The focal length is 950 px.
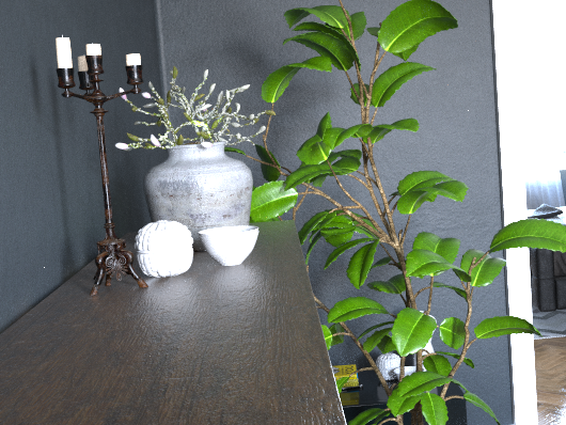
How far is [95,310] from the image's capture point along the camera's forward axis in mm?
1486

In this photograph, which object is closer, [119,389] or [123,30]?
[119,389]

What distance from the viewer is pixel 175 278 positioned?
5.70ft

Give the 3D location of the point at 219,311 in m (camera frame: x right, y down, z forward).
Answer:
(-0.09, 0.15, 1.40)

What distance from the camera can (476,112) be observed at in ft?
12.7

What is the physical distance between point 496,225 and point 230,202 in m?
2.12

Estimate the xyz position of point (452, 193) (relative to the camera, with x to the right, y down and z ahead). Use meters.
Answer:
(0.48, -0.05, 2.64)

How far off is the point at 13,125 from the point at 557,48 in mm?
7952

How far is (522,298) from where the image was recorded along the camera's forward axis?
392 cm

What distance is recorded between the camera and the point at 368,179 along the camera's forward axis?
2.86 m

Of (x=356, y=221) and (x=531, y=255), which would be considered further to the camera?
(x=531, y=255)

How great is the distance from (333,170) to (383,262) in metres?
0.39

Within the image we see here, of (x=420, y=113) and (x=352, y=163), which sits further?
(x=420, y=113)

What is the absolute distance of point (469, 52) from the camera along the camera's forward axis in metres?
3.85

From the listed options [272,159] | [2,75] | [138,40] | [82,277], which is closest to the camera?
[2,75]

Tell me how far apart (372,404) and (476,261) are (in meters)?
0.79

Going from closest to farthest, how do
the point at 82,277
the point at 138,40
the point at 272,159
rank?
1. the point at 82,277
2. the point at 272,159
3. the point at 138,40

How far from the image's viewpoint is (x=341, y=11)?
2.94 metres

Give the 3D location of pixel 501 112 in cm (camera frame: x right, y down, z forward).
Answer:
(90, -41, 384)

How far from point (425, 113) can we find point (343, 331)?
1.09 meters

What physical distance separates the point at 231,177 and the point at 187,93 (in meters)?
1.87

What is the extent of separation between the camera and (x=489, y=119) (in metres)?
3.88

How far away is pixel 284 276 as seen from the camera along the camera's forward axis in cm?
167
